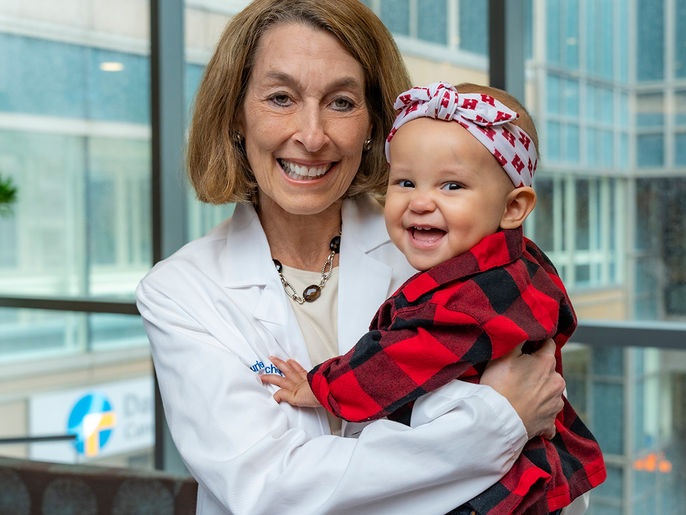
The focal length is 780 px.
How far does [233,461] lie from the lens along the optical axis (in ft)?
4.05

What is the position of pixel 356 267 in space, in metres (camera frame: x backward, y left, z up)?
(-1.58, -0.03, -0.02)

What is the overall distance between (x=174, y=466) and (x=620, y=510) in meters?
2.12

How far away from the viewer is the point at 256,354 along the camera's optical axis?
143 cm

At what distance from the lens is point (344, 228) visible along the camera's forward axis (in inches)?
65.3

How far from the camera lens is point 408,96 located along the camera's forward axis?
4.40 ft

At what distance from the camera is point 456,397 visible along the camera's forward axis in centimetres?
123

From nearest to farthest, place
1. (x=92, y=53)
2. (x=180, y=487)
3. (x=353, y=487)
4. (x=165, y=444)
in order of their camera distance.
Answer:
(x=353, y=487) → (x=180, y=487) → (x=165, y=444) → (x=92, y=53)

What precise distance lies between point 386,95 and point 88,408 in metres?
3.87

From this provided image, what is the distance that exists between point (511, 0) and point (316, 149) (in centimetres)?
179

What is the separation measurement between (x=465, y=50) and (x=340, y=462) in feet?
8.22

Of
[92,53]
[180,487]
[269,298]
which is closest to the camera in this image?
[269,298]

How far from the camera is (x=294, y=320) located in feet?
4.98

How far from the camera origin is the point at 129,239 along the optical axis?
180 inches

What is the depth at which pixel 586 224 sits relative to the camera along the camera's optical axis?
3097mm

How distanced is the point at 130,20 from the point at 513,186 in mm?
3678

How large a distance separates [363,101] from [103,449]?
149 inches

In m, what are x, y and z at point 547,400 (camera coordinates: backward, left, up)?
(-1.27, -0.33, -0.23)

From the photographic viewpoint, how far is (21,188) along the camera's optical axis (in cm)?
505

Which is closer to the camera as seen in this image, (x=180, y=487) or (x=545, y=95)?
(x=180, y=487)

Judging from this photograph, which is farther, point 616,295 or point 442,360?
point 616,295

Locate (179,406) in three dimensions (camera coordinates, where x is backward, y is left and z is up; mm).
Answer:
(-1338, 279, -255)

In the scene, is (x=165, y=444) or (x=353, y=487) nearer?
(x=353, y=487)
